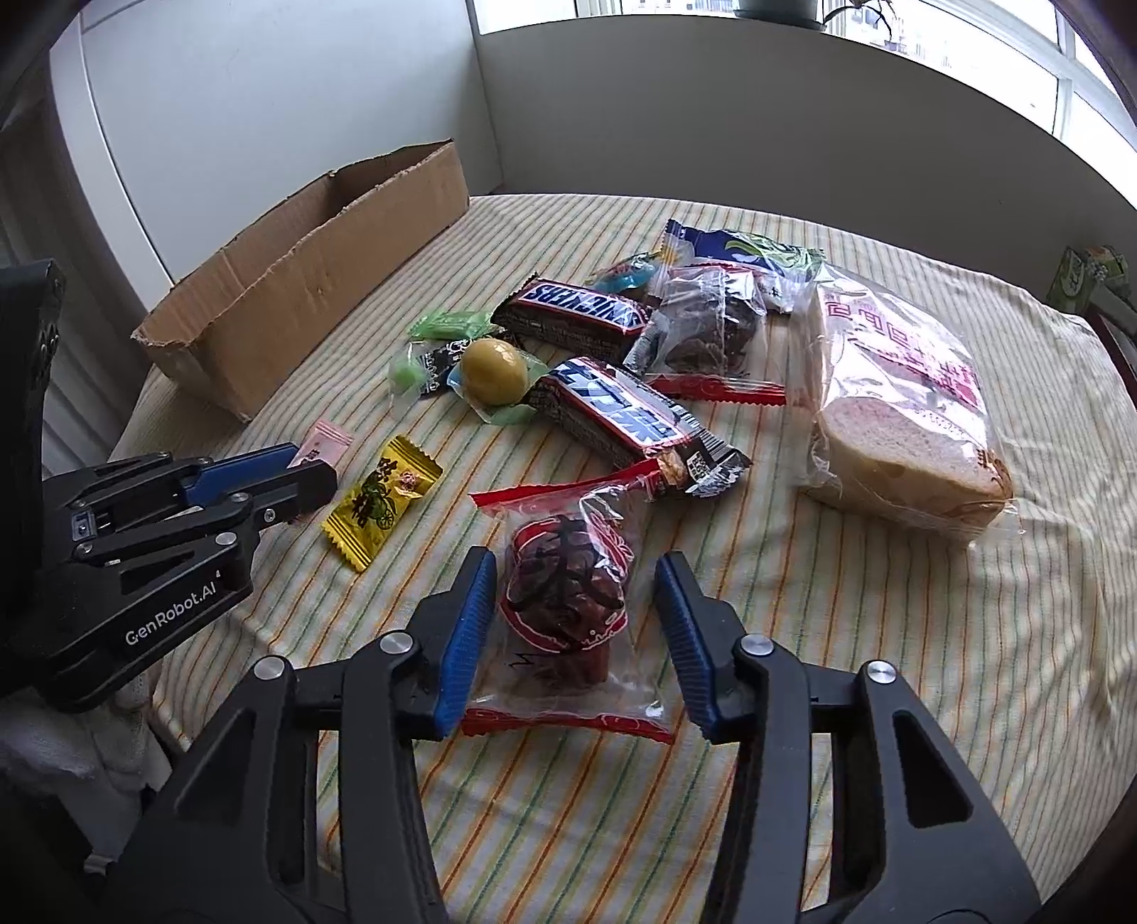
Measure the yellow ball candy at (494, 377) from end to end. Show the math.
True span ≈ 2.7 cm
Edges: (494, 339), (494, 406)
Apparent span = 406 - 339 = 67 px
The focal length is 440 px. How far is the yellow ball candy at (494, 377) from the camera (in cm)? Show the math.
Distance = focal length × true span / apparent span = 440 × 2.7 / 67 = 17.7 cm
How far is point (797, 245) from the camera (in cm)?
23.4
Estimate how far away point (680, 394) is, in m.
0.165
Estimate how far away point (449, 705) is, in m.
0.067
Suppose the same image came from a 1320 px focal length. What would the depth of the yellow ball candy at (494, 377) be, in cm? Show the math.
Distance = focal length × true span / apparent span = 1320 × 2.7 / 67 = 53.2 cm
